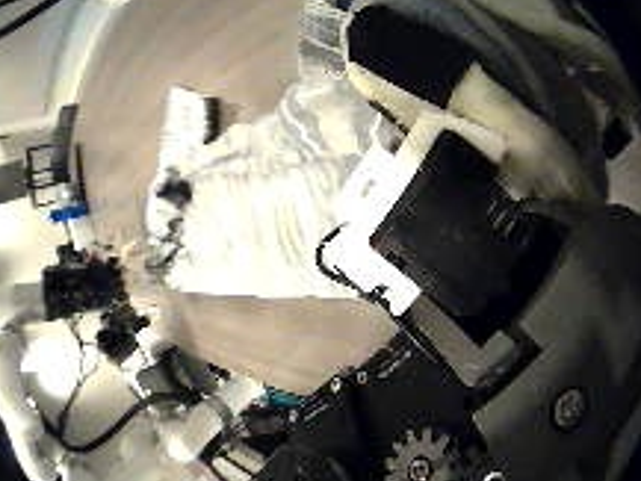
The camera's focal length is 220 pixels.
What's the depth of the point at (358, 326) in this frame in meters?
Answer:
0.292
What's the depth of the point at (264, 349) in this frame in meters?
Answer:
0.387
What's the depth of the point at (220, 429) in this frame in meters?
Answer:
0.425
What's the depth of the point at (293, 320) in this frame in meters?
Answer:
0.338
What's the depth of the point at (228, 385) in this frame in meters?
Answer:
0.527
